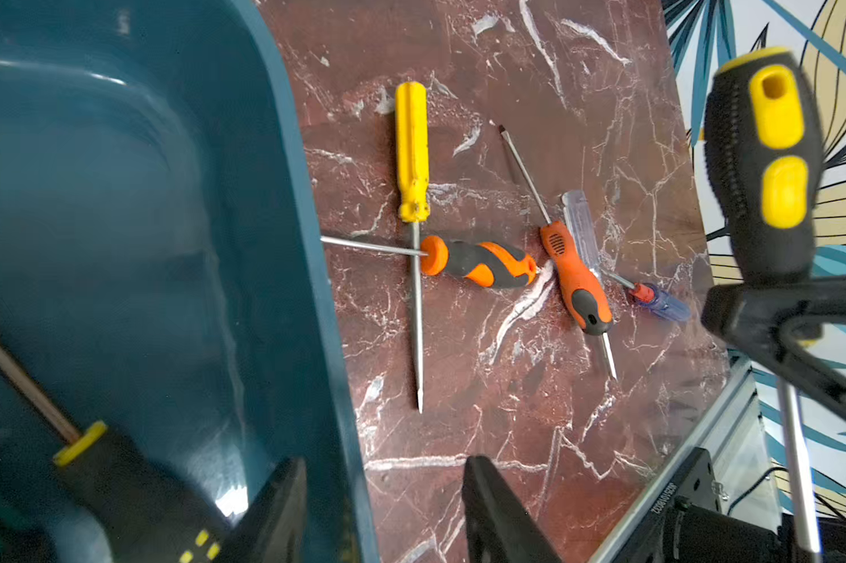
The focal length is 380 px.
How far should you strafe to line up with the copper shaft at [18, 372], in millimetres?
104mm left
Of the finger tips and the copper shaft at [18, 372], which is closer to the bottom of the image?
the finger tips
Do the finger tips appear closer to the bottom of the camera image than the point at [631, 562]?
no
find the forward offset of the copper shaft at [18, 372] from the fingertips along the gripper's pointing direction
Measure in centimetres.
2.1cm
